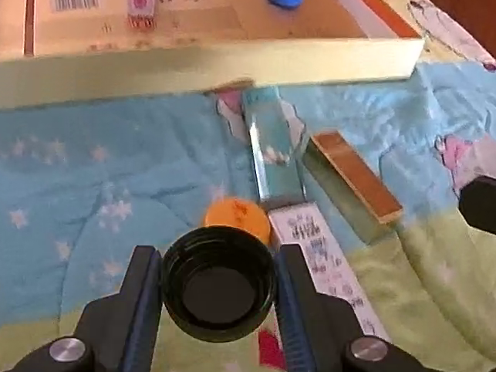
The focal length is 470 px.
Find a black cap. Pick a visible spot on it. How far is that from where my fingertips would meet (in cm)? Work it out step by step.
Where the fingertips would meet: pixel (219, 259), depth ≈ 13.1 cm
Black cap: pixel (218, 295), depth ≈ 11.9 cm
Forward = object depth − fingertip depth = 11.9 − 13.1 = -1.2 cm
Right of the fingertips ≈ 0.0 cm
Down from the fingertips ≈ 0.7 cm
Distance = √(forward² + right² + down²) = √((-1.2)² + 0.0² + 0.7²) = 1.4 cm
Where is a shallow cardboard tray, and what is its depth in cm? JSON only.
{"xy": [186, 76], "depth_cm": 26.6}
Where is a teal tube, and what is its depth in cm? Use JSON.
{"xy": [275, 146], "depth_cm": 23.8}
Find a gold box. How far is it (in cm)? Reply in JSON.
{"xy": [352, 177], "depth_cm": 22.0}
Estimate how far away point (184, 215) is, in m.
0.212
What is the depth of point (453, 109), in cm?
30.9
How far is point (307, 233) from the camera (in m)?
0.200
